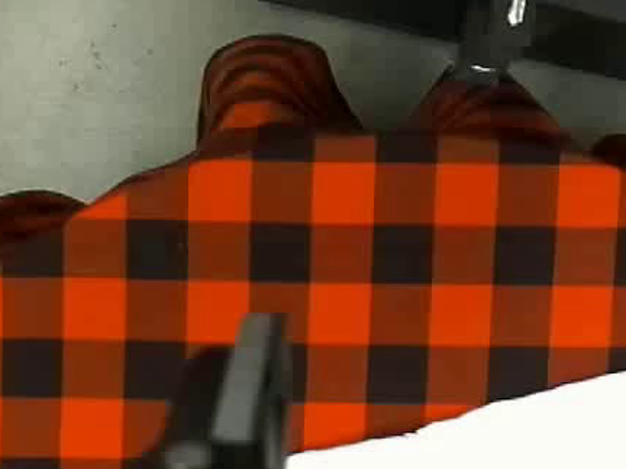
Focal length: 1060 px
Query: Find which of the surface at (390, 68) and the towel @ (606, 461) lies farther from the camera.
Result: the surface at (390, 68)
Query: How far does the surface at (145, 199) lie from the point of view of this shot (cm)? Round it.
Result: Close to 71 centimetres.
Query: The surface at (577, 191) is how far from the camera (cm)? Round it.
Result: Looks like 70 centimetres.
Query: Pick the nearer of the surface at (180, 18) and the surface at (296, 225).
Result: Closer: the surface at (296, 225)
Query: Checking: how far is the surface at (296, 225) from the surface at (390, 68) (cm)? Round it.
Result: approx 85 centimetres
